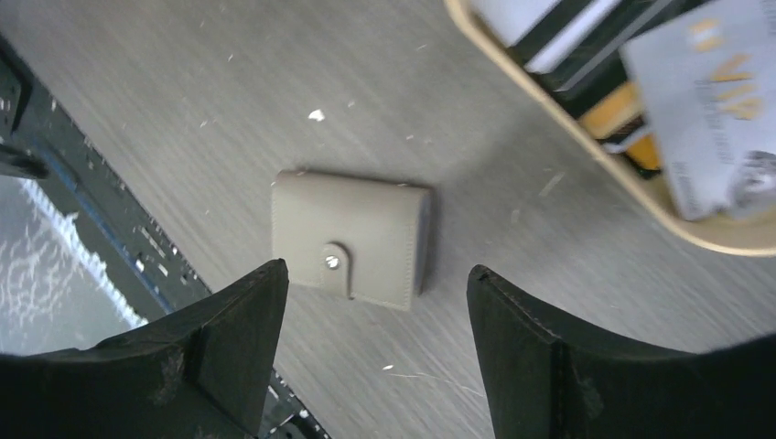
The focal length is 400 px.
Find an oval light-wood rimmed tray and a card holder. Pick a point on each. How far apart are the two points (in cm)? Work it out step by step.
Oval light-wood rimmed tray: at (745, 238), depth: about 16.0 cm
Card holder: at (349, 221), depth: about 24.4 cm
Difference across the image: about 16.9 cm
Depth difference = 24.4 - 16.0 = 8.4 cm
Straight-line distance = sqrt(difference across the image^2 + depth difference^2) = sqrt(16.9^2 + 8.4^2) = 18.9 cm
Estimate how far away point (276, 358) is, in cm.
33.5
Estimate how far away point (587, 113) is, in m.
0.185
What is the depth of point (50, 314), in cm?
47.9
